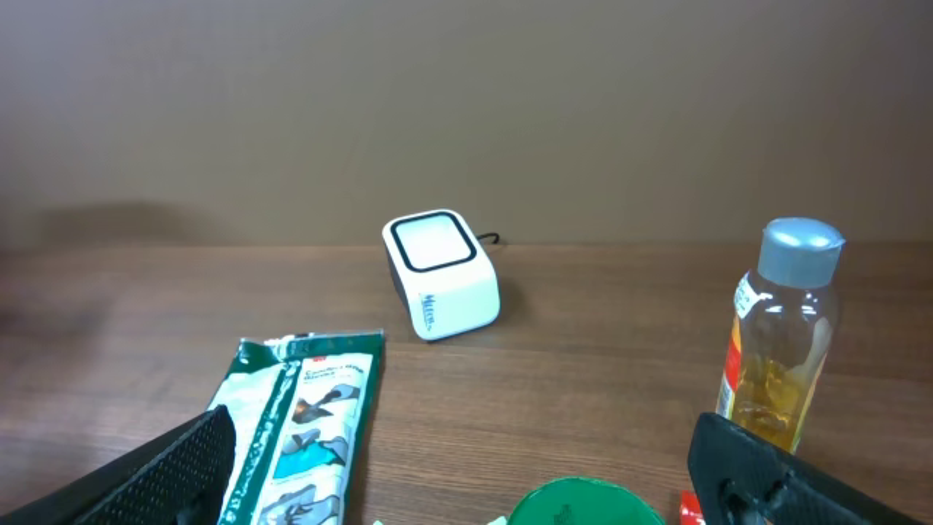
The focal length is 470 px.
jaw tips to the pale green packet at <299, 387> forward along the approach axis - 0.234m
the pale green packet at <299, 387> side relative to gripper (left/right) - Left
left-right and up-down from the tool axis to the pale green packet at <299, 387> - Left 0.134m; down 0.181m
